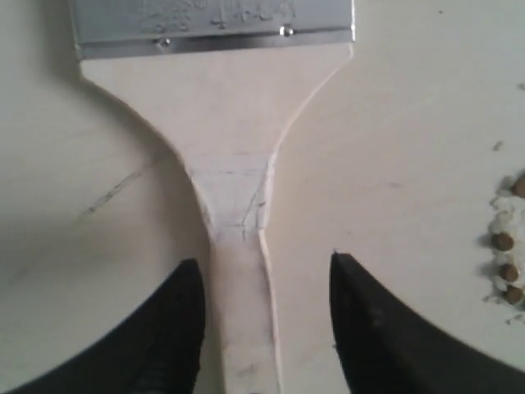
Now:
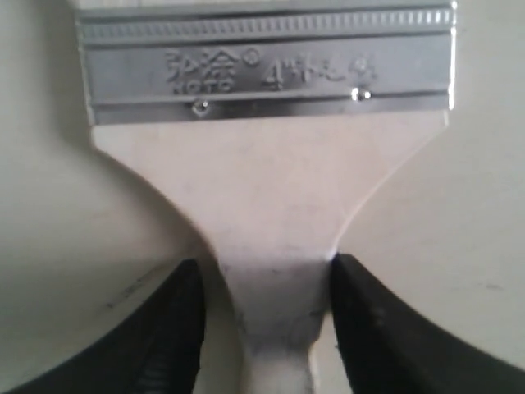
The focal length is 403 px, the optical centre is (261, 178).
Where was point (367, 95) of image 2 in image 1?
[291, 31]
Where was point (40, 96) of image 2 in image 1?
[33, 36]
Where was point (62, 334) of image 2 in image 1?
[58, 232]
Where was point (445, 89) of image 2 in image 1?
[348, 25]
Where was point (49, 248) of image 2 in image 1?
[45, 161]
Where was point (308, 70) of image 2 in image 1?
[245, 12]
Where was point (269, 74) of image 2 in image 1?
[216, 15]
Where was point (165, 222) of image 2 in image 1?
[137, 139]
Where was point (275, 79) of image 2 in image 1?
[220, 19]
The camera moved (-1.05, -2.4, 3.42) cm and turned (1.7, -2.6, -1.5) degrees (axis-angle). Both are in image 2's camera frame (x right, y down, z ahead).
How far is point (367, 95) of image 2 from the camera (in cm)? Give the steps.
In image 1: (291, 31)
Lens distortion: small
Without the rotation = (291, 31) rotated by (-1.7, 2.6, 1.5) degrees = (313, 45)
Shift in x = 313 - 367 = -54 px
Pixels from centre = 313 - 261 = 52 px
Depth = (focal length × move right - pixels from centre × move ahead) / shift = (403 × (-1.05) - 52 × 3.42) / (-54) = (-423.15 - 177.84) / (-54) = -600.99 / (-54) = 11.1 cm
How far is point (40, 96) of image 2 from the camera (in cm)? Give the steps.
In image 1: (33, 36)
Lens distortion: small
Without the rotation = (33, 36) rotated by (-1.7, 2.6, 1.5) degrees = (62, 47)
Shift in y = 47 - 96 = -49 px
Pixels from centre = 47 - 178 = -131 px
Depth = (focal length × move down - pixels from centre × move ahead) / shift = (403 × (-2.4) - (-131) × 3.42) / (-49) = (-967.2 - (-448.02)) / (-49) = -519.18 / (-49) = 10.6 cm
